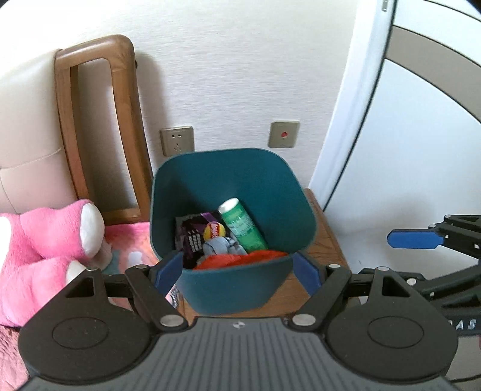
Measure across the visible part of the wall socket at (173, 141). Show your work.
Real span ≈ 8.8 cm
Opposite edges: (161, 144), (194, 138)
Span in pixels = √((194 - 161)² + (144 - 138)²) = 34 px
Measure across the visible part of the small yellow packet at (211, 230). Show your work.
Real span ≈ 4.8 cm
Opposite edges: (203, 233), (224, 227)
Span in pixels = √((224 - 203)² + (233 - 227)²) = 22 px
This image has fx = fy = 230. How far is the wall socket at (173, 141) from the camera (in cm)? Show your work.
Distance = focal length · real span / span in pixels = 230 · 8.8 / 34 = 59.5 cm
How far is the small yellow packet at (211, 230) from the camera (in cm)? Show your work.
Distance = focal length · real span / span in pixels = 230 · 4.8 / 22 = 50.2 cm
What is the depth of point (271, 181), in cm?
42.2
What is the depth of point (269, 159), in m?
0.405
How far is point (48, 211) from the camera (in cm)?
43.5
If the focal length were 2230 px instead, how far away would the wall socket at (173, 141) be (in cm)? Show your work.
Distance = focal length · real span / span in pixels = 2230 · 8.8 / 34 = 577.2 cm
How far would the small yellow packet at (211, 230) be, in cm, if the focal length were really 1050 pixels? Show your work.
Distance = focal length · real span / span in pixels = 1050 · 4.8 / 22 = 229.1 cm
